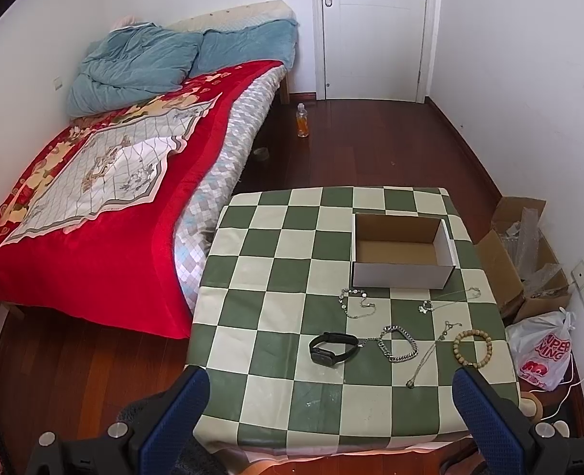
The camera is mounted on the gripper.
From the lens, the surface at x=403, y=201 is about sixty-seven centimetres away.
The depth of the surface at x=168, y=449 is seven centimetres.
distance from the surface at x=273, y=131 to the surface at x=338, y=133 is roughly forty-four centimetres
In camera coordinates, the surface at x=225, y=295 has a depth of fifty-four centimetres.
